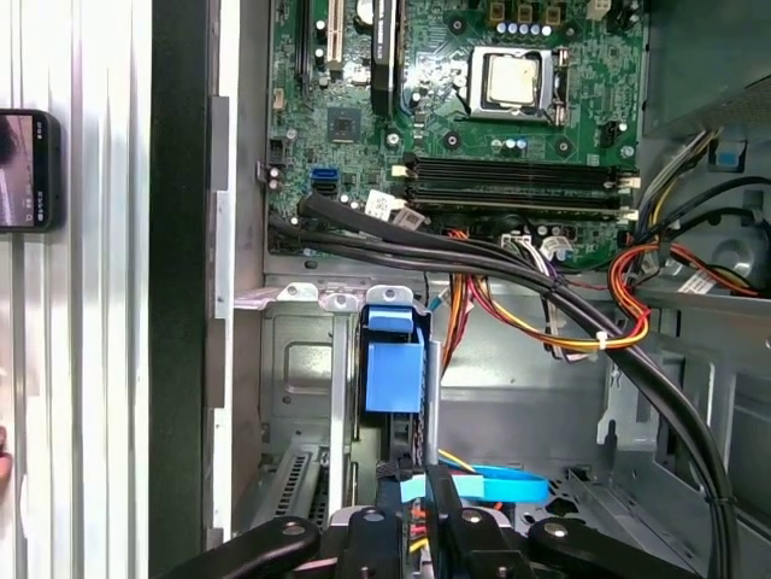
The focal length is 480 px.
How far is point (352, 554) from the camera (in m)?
0.094
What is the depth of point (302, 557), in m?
0.097
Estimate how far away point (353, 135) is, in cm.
30.9
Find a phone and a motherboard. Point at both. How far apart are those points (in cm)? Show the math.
Phone: at (30, 133), depth: about 30.7 cm
Motherboard: at (483, 115), depth: about 30.8 cm
Difference across the image: about 29.5 cm
Depth difference = 30.8 - 30.7 = 0.1 cm
Straight-line distance = sqrt(difference across the image^2 + depth difference^2) = sqrt(29.5^2 + 0.1^2) = 29.5 cm
